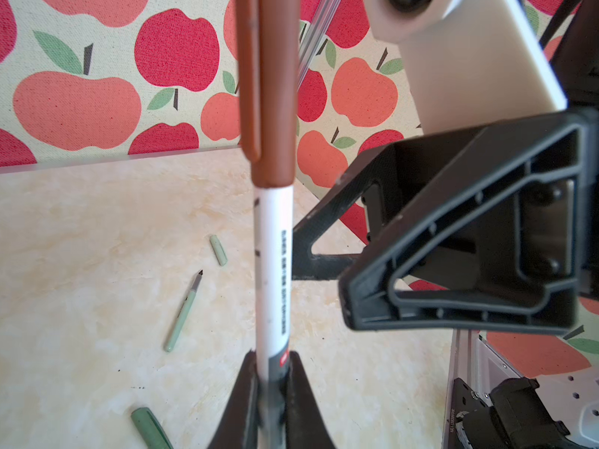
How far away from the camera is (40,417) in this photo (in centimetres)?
20.7

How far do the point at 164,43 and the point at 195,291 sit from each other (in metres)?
0.420

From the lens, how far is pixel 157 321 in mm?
311

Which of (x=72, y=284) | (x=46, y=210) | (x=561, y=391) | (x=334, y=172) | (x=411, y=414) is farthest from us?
(x=334, y=172)

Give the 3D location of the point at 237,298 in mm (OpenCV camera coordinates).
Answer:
(-102, 111, 397)

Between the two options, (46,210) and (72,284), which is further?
(46,210)

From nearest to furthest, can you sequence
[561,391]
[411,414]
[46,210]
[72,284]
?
[72,284] < [46,210] < [561,391] < [411,414]

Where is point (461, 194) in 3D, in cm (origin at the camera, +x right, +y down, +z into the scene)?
(4.5, -0.8, 7.8)

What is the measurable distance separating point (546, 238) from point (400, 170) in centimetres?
6.1

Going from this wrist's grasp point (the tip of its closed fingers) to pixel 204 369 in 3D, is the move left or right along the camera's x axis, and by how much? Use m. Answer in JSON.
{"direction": "left", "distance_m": 0.108}

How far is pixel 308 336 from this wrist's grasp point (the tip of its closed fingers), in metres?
0.352

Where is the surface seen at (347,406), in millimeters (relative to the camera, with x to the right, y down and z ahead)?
(66, 247, 381)

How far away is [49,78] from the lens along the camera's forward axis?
33.0 cm

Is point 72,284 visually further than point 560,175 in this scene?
Yes

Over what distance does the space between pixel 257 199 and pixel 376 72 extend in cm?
72.5

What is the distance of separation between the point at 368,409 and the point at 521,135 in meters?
0.424

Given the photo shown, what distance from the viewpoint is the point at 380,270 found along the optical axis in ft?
0.252

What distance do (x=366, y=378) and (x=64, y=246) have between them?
1.606 ft

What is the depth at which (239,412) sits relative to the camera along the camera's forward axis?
0.213 ft

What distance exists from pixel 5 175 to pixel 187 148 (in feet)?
1.166

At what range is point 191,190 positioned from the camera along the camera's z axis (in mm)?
502

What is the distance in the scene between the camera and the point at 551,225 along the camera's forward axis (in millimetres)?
88

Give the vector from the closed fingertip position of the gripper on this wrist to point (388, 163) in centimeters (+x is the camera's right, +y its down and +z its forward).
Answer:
(5.6, -7.8, 3.9)

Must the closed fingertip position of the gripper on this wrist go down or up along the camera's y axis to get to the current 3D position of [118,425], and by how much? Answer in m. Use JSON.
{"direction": "down", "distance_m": 0.138}

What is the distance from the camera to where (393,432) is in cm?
39.5

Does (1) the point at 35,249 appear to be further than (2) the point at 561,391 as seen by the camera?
No

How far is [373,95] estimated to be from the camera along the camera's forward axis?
67.7 centimetres
